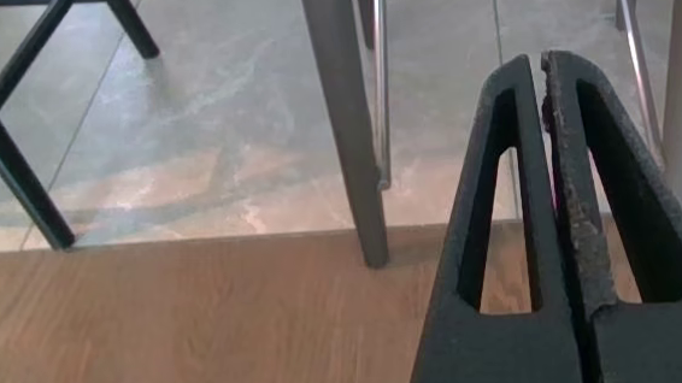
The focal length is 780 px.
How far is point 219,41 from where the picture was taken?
127.7 centimetres

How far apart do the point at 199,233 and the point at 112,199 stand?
142mm

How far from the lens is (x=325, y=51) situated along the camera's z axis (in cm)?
71.3

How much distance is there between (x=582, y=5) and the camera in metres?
1.19

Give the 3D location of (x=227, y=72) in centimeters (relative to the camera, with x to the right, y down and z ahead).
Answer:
(-16.6, -18.3, 122.1)

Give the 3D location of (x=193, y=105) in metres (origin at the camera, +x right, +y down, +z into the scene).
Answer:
(-0.206, -0.128, 1.181)

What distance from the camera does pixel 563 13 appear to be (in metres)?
1.18

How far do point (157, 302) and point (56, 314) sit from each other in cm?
11.3

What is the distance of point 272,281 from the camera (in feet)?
3.12

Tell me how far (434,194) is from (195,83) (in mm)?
434

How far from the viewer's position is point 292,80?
1182 millimetres

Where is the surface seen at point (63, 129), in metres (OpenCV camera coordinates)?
(-0.385, -0.093, 1.195)

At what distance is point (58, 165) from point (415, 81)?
49.8 cm

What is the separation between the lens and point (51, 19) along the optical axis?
3.407 feet

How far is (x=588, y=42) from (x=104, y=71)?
74.6 cm

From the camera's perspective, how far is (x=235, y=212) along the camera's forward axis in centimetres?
102.8

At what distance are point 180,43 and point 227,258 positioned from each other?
0.45 m

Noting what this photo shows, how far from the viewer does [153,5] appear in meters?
1.38
